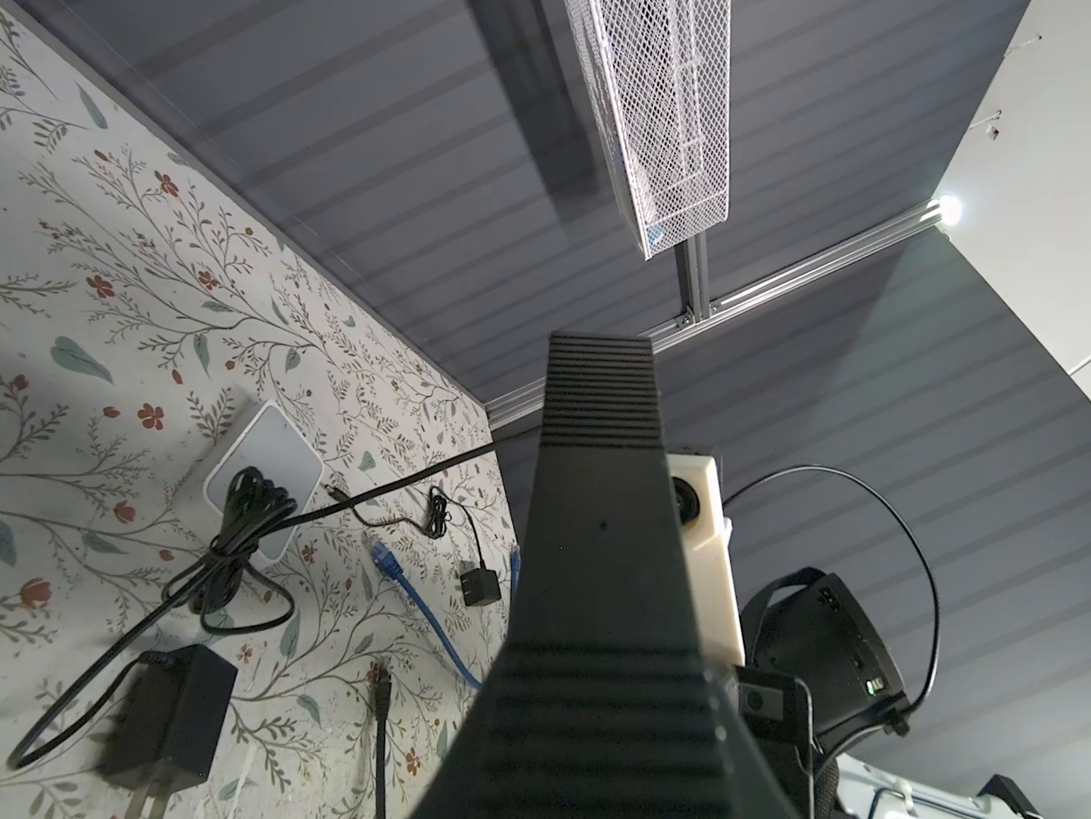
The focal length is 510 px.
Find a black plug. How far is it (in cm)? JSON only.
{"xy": [160, 751], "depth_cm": 22.5}
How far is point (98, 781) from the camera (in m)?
0.223
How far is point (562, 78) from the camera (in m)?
0.536
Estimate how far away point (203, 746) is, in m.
0.244
